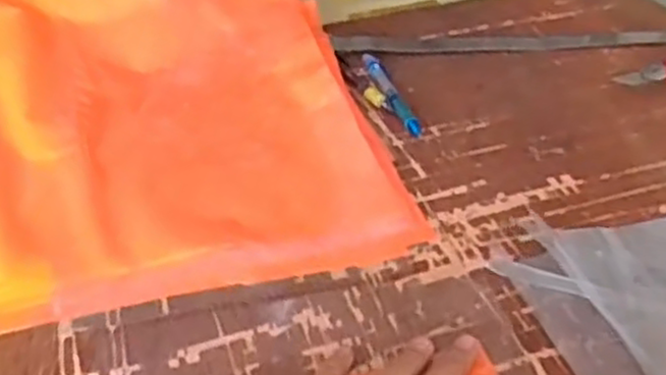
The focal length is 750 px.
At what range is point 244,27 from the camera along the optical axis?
682mm

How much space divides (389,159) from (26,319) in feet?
0.838

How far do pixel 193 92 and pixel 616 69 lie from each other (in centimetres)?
35.0

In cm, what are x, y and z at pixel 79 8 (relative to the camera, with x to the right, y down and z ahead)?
(-22.5, -15.9, 67.2)

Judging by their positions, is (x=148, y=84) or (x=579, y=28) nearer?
(x=148, y=84)

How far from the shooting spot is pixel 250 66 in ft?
2.114

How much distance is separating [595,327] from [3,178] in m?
0.386

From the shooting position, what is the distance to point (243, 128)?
57.1 cm

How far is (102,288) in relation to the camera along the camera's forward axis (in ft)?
1.428

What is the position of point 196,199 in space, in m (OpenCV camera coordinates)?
(-0.091, 0.008, 0.500)

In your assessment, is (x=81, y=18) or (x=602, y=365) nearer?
(x=602, y=365)

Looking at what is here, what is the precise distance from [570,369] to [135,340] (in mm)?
227

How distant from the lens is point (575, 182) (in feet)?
1.663

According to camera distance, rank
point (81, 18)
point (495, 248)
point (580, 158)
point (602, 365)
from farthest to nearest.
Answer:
point (81, 18) → point (580, 158) → point (495, 248) → point (602, 365)

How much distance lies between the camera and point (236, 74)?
25.00 inches

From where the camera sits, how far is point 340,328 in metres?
0.409

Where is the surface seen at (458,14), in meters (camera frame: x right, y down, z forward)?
(0.123, -0.169, 0.737)

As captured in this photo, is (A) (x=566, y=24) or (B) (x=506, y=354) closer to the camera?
(B) (x=506, y=354)

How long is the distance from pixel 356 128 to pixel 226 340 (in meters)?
0.213

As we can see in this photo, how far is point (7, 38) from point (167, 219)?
272 mm

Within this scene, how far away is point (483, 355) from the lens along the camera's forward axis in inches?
15.24

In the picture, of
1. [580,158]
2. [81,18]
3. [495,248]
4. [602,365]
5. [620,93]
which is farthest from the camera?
[81,18]

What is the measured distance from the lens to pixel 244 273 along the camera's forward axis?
17.53 inches
